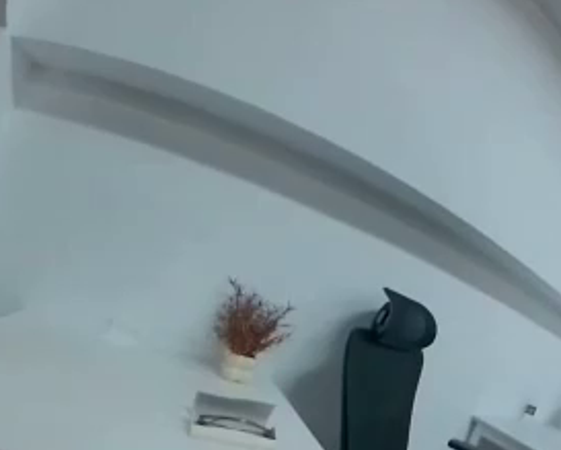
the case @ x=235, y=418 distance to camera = 19.3in
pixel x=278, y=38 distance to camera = 34.7in
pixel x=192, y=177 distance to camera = 36.4in
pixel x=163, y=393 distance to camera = 21.9in
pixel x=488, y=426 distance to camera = 43.9in
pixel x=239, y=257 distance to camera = 37.0in
